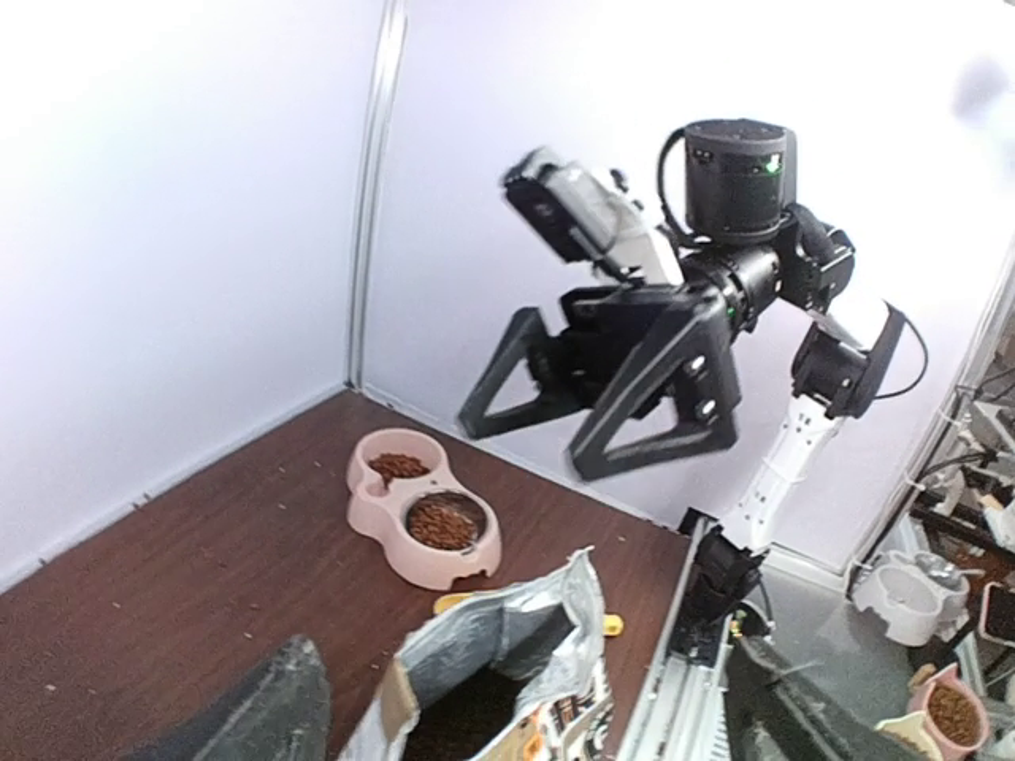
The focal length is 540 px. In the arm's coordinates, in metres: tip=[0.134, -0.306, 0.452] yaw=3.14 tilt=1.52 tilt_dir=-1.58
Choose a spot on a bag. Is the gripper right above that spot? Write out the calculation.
Bag: pixel (513, 658)
Spot straight below the gripper: below the picture
Gap right in the picture ≈ 0.034 m
Gap up in the picture ≈ 0.159 m
Picture right, in the arm's axes = (cos(yaw), sin(yaw)) = (cos(3.14), sin(3.14)) = (-1.000, 0.002)
Picture up, in the arm's axes = (-sin(yaw), cos(yaw)) = (-0.002, -1.000)
Move = gap right · picture right + gap up · picture up = 0.034 · (-1.000, 0.002) + 0.159 · (-0.002, -1.000) = (-0.034, -0.159) m
Target = tip + move = (0.134, -0.306) + (-0.034, -0.159) = (0.100, -0.465) m
Distance to move = √((-0.034)² + (-0.159)²) = 0.163 m
Lined up (within 0.02 m)? 0.163 ≥ 0.02, so no
